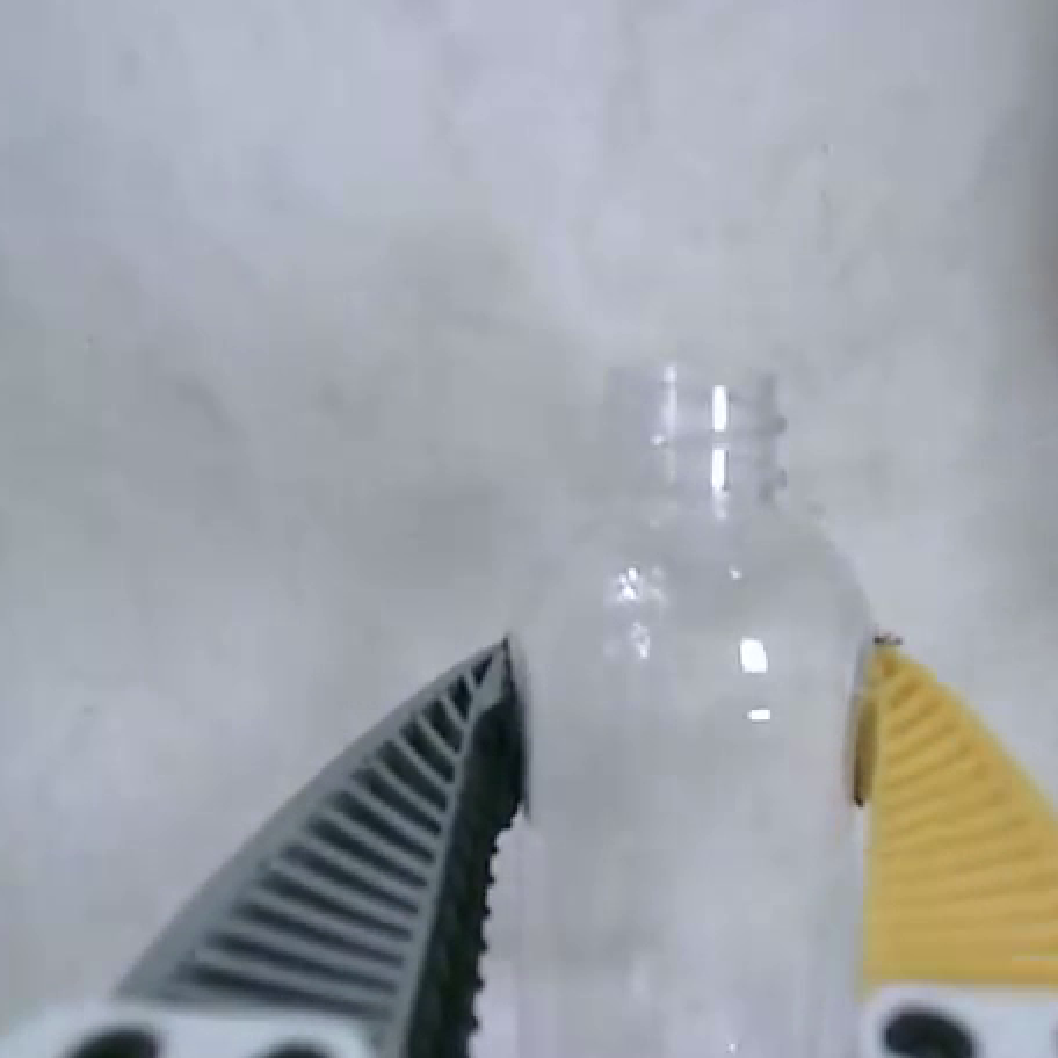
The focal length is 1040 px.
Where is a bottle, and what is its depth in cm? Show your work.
Position in the image: (694, 641)
Endpoints: (527, 718), (852, 718)
Apparent size = 852 - 527 = 325 px
Physical size: about 3.6 cm
Distance = focal length * physical size / apparent size = 1040 * 3.6 / 325 = 11.5 cm
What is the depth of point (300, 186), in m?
0.156
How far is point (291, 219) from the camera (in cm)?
15.6
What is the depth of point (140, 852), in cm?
16.8
